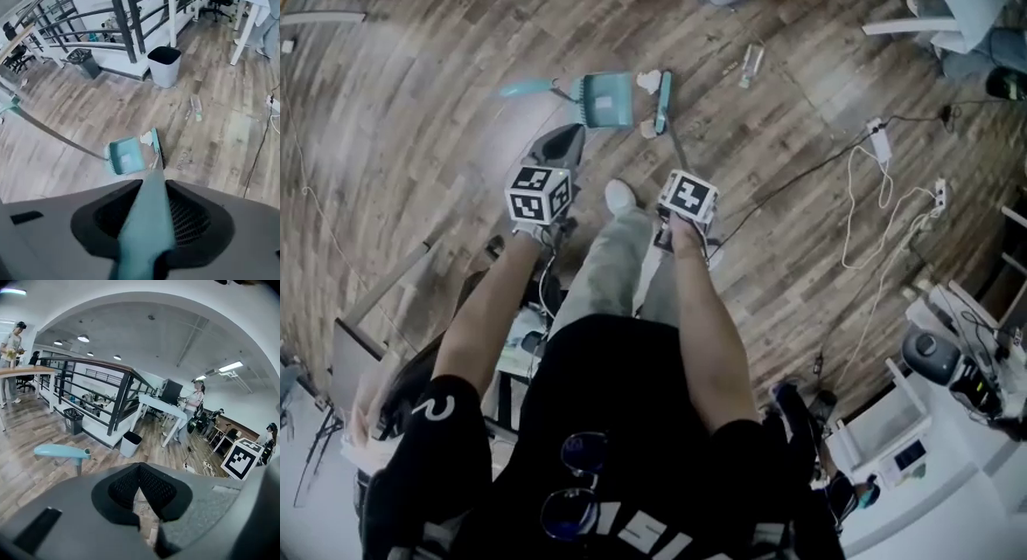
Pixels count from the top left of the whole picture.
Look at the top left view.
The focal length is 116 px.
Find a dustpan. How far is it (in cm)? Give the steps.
Location: (125, 157)
Edges: (121, 139), (130, 173)
Size in the image = sqrt((130 - 121)**2 + (173 - 139)**2) = 35 px
Real size ~ 24.6 cm
Distance from the camera = focal length * real size / size in the image = 116 * 24.6 / 35 = 81.5 cm
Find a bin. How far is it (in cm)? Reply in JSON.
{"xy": [164, 65], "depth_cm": 74.7}
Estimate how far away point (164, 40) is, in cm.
118.3
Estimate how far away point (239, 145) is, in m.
0.737
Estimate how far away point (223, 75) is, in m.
1.009
